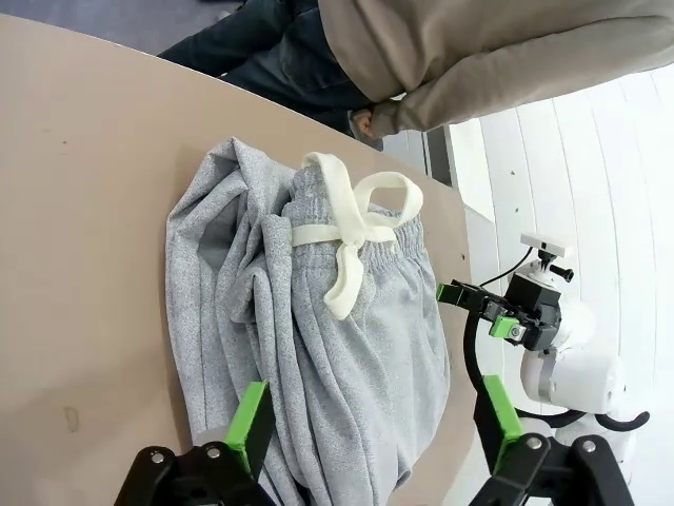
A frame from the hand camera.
Compare the depth of the surface at <245, 471> and the surface at <649, 172>; which is closer to the camera? the surface at <245, 471>
how far is it the surface at <520, 454> to the surface at <114, 211> 18.7 centimeters
I want to know how far the surface at <520, 454> is from the camera. 8.2 centimeters
Report the depth value at the surface at <250, 215>. 19.7 centimeters
What's the distance to the surface at <114, 211> from the camera position? 16.0 centimeters
Would the surface at <78, 15> be more than 40 centimeters from the camera in this shot? Reply YES or NO. YES
